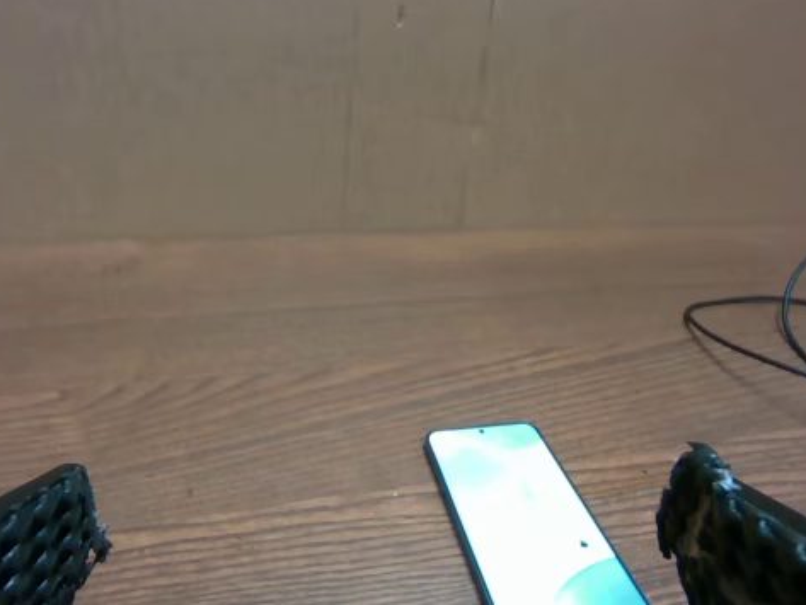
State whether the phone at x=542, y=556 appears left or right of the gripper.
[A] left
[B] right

[B] right

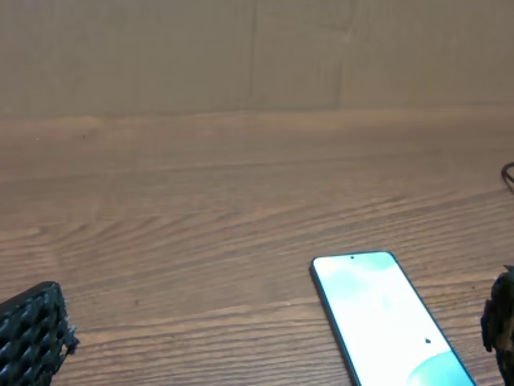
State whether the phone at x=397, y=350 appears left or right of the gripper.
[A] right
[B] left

[A] right

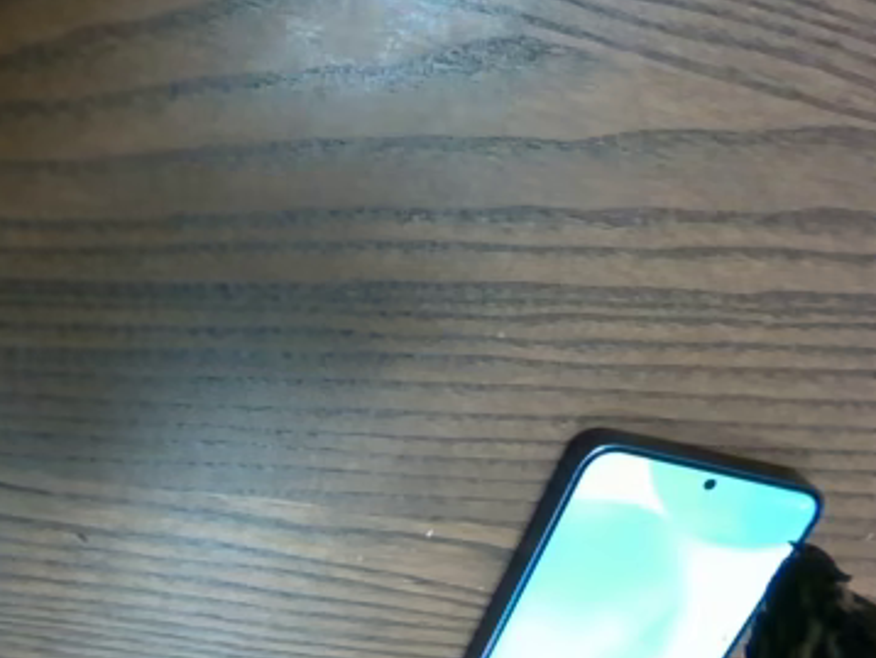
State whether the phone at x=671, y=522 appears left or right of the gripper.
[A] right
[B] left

[A] right

